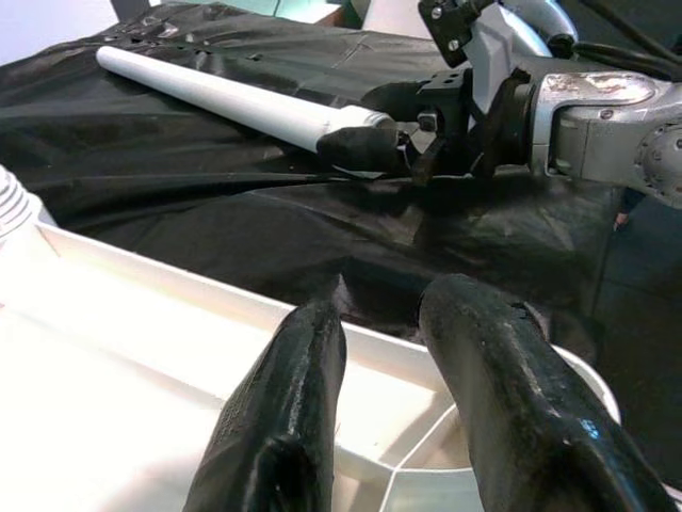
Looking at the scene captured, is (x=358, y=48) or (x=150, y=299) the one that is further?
(x=358, y=48)

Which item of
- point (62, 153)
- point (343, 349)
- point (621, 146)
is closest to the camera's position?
point (343, 349)

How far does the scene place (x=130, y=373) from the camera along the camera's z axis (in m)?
0.21

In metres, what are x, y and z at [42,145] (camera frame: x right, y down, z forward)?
(-0.234, -0.085, 0.335)

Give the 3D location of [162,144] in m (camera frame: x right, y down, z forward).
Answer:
(-0.141, -0.086, 0.337)

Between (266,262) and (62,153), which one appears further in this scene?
(62,153)

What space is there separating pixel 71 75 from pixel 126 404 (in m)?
0.41

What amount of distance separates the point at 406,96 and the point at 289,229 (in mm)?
114

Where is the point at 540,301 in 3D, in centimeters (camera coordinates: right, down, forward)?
(10.9, 2.6, 24.1)

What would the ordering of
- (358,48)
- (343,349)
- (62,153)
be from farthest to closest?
(358,48) > (62,153) > (343,349)

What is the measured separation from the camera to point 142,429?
192mm

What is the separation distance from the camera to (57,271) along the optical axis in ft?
0.79

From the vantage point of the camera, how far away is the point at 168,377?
199mm

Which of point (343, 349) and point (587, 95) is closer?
point (343, 349)

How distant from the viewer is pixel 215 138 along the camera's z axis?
34.2 cm

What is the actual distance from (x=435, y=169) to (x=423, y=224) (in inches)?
1.40

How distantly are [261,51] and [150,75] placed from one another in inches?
5.43

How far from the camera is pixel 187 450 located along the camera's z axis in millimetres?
185

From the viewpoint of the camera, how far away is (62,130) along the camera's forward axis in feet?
1.13

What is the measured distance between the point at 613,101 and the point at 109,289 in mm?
282

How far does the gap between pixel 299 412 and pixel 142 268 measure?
0.622 ft

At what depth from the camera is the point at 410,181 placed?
0.31m

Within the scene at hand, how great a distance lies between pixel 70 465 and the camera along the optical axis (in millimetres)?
184
